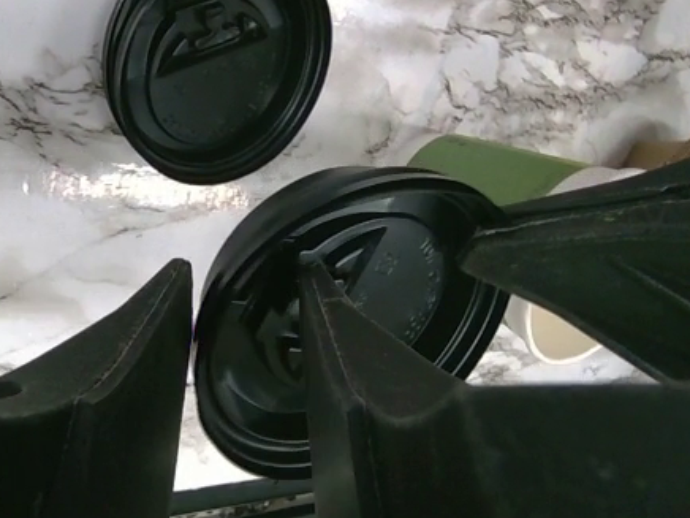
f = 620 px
<question>The black lid near 220,27: how far in front of the fingers, along the direction the hand points, in meters?</question>
<answer>Something like 0.113 meters.</answer>
<question>Where does the black lid near 220,27 sit laterally compared with the fingertips, in meters?</question>
<answer>From here, 0.012 meters to the left.</answer>
